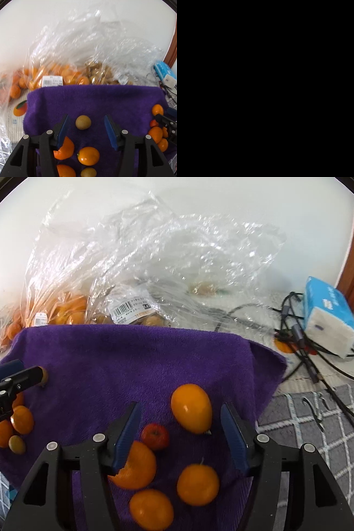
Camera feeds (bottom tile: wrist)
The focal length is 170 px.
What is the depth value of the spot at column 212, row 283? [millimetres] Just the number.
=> 215
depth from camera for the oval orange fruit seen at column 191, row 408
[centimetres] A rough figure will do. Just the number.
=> 12
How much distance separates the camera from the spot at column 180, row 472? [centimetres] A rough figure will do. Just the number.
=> 11
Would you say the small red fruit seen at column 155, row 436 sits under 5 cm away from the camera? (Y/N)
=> N
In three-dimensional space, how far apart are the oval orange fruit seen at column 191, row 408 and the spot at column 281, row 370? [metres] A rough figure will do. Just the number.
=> 0.10
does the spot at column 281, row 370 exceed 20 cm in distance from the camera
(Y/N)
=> N
